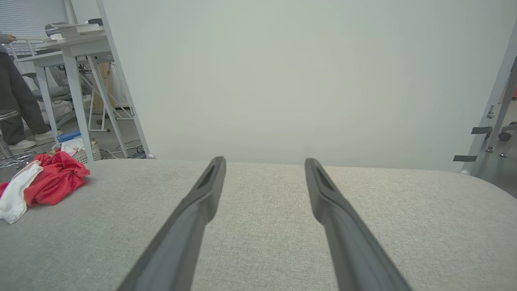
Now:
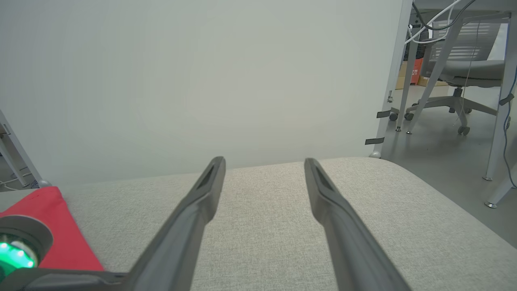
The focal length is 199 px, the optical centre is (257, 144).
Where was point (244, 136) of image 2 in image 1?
[322, 137]
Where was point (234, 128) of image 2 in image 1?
[313, 128]
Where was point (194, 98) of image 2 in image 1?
[282, 98]
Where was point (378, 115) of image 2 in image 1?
[473, 131]
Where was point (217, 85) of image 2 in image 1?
[305, 88]
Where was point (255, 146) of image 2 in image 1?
[330, 148]
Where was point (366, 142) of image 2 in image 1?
[455, 158]
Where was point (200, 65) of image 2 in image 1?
[293, 69]
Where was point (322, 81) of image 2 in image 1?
[413, 90]
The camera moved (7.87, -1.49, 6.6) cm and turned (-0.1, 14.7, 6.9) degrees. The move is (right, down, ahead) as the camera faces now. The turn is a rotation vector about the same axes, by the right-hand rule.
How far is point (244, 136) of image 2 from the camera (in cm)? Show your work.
In image 1: (322, 137)
Lens distortion: small
Without the rotation = (322, 137) rotated by (0.1, -14.7, -6.9) degrees = (268, 133)
Parallax in x = 268 - 244 = 24 px
Pixels from centre = 268 - 257 = 11 px
Depth = (focal length * move right - pixels from centre * move ahead) / parallax = (199 * 7.87 - 11 * 6.6) / 24 = (1566.13 - 72.6) / 24 = 1493.53 / 24 = 62.2 cm
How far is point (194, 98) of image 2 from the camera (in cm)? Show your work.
In image 1: (282, 98)
Lens distortion: small
Without the rotation = (282, 98) rotated by (0.1, -14.7, -6.9) degrees = (225, 98)
Parallax in x = 225 - 194 = 31 px
Pixels from centre = 225 - 257 = -32 px
Depth = (focal length * move right - pixels from centre * move ahead) / parallax = (199 * 7.87 - (-32) * 6.6) / 31 = (1566.13 - (-211.2)) / 31 = 1777.33 / 31 = 57.3 cm
